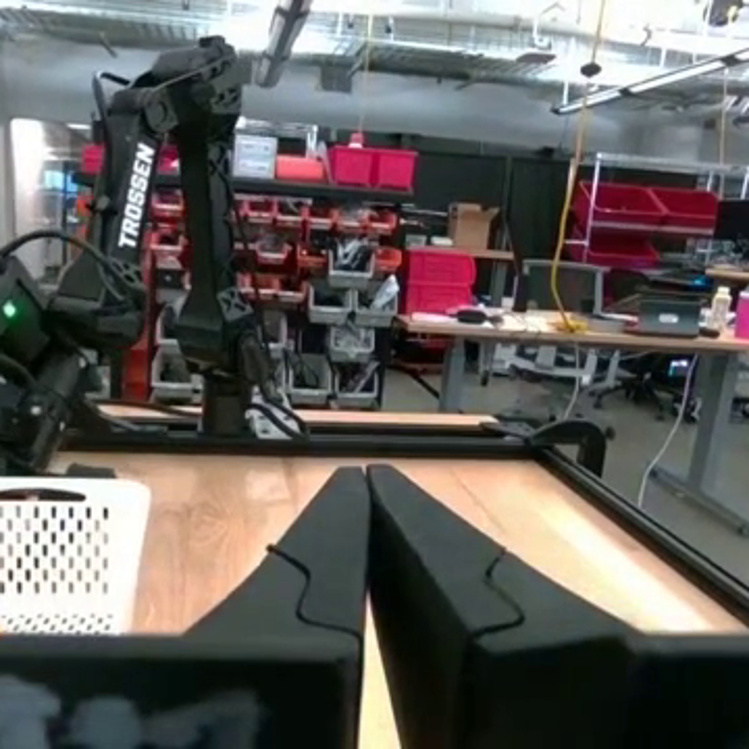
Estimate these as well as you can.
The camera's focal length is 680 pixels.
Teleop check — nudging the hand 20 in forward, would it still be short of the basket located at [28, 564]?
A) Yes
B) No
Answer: B
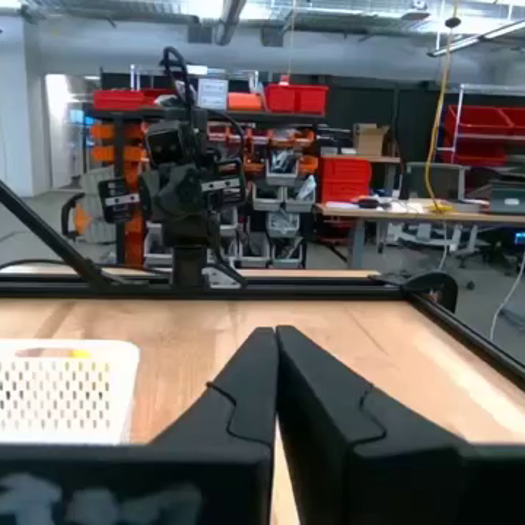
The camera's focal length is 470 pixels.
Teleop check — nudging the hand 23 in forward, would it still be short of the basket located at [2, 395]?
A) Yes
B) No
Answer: B
